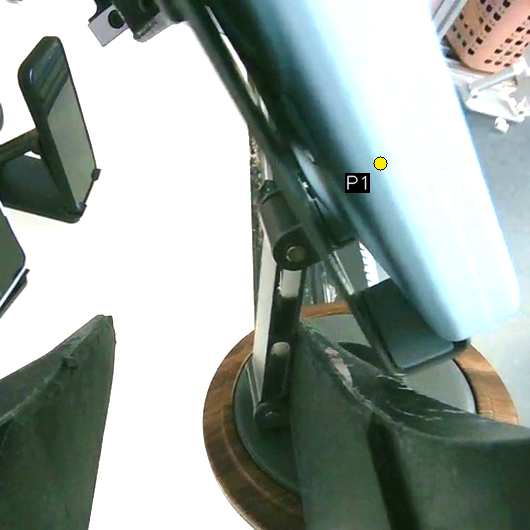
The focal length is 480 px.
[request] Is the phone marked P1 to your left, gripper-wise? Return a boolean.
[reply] False
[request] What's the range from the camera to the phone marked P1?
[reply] About 54 millimetres
